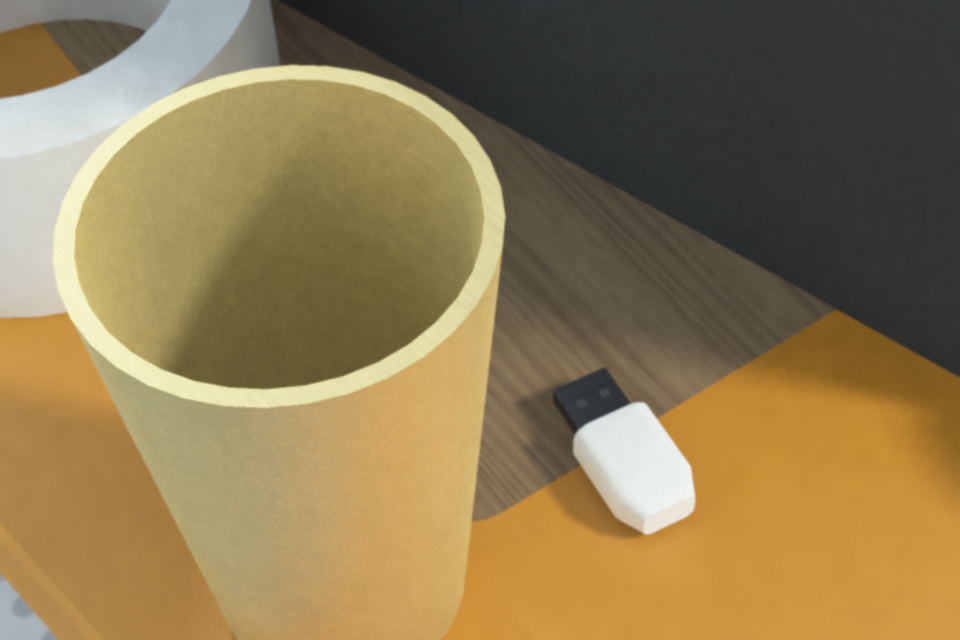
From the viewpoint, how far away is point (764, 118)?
0.359 metres

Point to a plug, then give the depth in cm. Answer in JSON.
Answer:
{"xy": [626, 453], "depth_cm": 35.1}

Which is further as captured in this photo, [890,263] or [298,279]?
[890,263]

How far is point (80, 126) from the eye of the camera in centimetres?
35.7

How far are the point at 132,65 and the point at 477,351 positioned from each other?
0.430ft

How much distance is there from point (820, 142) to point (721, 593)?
0.088 m

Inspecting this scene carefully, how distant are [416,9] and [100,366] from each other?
0.174 meters

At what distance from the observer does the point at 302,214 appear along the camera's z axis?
0.307 meters

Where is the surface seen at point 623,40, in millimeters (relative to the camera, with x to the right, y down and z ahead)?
(29, -56, 372)

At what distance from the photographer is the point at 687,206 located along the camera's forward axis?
0.394 meters

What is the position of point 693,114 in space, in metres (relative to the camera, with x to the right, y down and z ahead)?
(0.043, -0.042, 0.373)

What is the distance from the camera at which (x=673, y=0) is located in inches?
13.95

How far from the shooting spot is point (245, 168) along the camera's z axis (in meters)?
0.298

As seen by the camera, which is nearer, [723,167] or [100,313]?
[100,313]

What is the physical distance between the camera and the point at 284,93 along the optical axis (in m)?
0.288

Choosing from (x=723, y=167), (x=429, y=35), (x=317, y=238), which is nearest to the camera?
(x=317, y=238)

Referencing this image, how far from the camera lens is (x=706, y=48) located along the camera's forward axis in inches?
14.06

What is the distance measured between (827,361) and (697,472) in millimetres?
39
